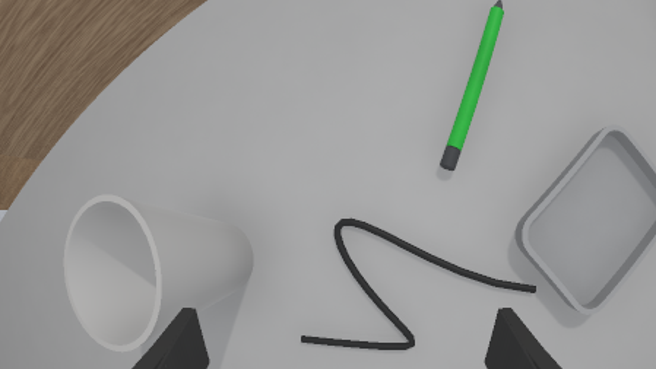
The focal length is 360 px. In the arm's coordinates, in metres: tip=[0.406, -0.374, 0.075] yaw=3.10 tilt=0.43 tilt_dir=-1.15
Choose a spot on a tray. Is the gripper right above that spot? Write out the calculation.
Tray: at (596, 220)
Where the gripper would land: (381, 289)
Gap right in the image ≈ 0.138 m
Gap up in the image ≈ 0.042 m
Image right, in the arm's axes = (cos(yaw), sin(yaw)) = (cos(3.10), sin(3.10)) = (-0.999, 0.042)
Image up, in the arm's axes = (-sin(yaw), cos(yaw)) = (-0.042, -0.999)
Move = gap right · image right + gap up · image up = 0.138 · (-0.999, 0.042) + 0.042 · (-0.042, -0.999) = (-0.140, -0.036) m
Target = tip + move = (0.406, -0.374) + (-0.140, -0.036) = (0.266, -0.410) m
Length of the move = √((-0.140)² + (-0.036)²) = 0.145 m
Lined up (within 0.02 m)? 0.145 ≥ 0.02, so no
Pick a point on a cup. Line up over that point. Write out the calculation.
Cup: at (126, 267)
Where the gripper would land: (381, 289)
Gap right in the image ≈ -0.140 m
Gap up in the image ≈ 0.013 m
Image right, in the arm's axes = (cos(yaw), sin(yaw)) = (cos(3.10), sin(3.10)) = (-0.999, 0.042)
Image up, in the arm's axes = (-sin(yaw), cos(yaw)) = (-0.042, -0.999)
Move = gap right · image right + gap up · image up = -0.140 · (-0.999, 0.042) + 0.013 · (-0.042, -0.999) = (0.139, -0.019) m
Target = tip + move = (0.406, -0.374) + (0.139, -0.019) = (0.545, -0.393) m
Length of the move = √(0.139² + (-0.019)²) = 0.140 m
Lined up before moving (within 0.02 m)? 0.140 ≥ 0.02, so no
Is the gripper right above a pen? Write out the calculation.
Pen: at (472, 88)
Where the gripper would land: (381, 289)
Gap right in the image ≈ 0.057 m
Gap up in the image ≈ 0.121 m
Image right, in the arm's axes = (cos(yaw), sin(yaw)) = (cos(3.10), sin(3.10)) = (-0.999, 0.042)
Image up, in the arm's axes = (-sin(yaw), cos(yaw)) = (-0.042, -0.999)
Move = gap right · image right + gap up · image up = 0.057 · (-0.999, 0.042) + 0.121 · (-0.042, -0.999) = (-0.062, -0.118) m
Target = tip + move = (0.406, -0.374) + (-0.062, -0.118) = (0.344, -0.492) m
Length of the move = √((-0.062)² + (-0.118)²) = 0.133 m
Lined up (within 0.02 m)? 0.133 ≥ 0.02, so no
